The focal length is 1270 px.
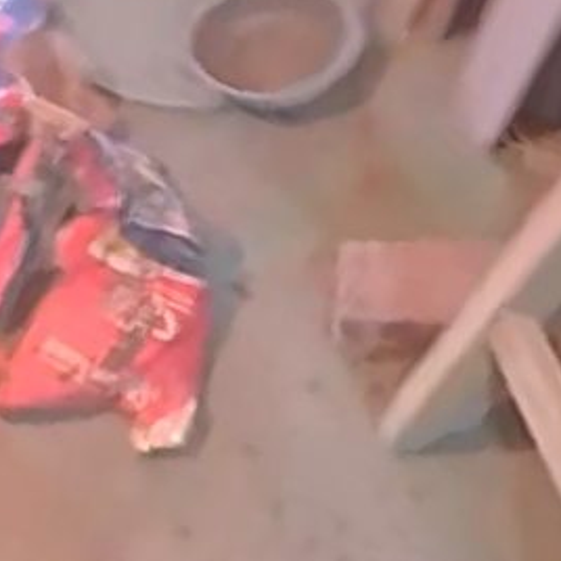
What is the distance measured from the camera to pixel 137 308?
1.428 m

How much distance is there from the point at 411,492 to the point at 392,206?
33.0cm

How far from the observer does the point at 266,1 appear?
5.683ft

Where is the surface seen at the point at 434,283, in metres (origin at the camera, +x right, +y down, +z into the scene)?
(0.168, 0.003, 1.411)

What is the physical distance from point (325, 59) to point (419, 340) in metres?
0.422

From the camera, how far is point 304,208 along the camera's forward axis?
1540 millimetres

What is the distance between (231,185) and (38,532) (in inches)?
19.01

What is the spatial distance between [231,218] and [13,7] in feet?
1.347

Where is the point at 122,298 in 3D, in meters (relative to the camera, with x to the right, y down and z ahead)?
(-0.178, 0.020, 1.430)

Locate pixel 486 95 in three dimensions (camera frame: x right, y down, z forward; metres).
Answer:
(0.367, -0.330, 2.277)

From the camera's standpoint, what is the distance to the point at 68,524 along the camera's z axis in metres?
1.395

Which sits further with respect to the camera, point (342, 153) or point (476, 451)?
point (342, 153)

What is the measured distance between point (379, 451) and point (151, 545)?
0.269m

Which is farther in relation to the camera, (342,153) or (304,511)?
(342,153)

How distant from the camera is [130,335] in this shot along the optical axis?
1.429 m

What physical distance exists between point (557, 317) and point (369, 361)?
1.092ft

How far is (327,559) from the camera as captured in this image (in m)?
1.387

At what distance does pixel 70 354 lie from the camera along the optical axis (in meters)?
1.418

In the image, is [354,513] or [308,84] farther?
[308,84]

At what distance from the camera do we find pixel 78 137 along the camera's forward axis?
1.421 metres

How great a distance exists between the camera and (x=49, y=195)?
144.3cm
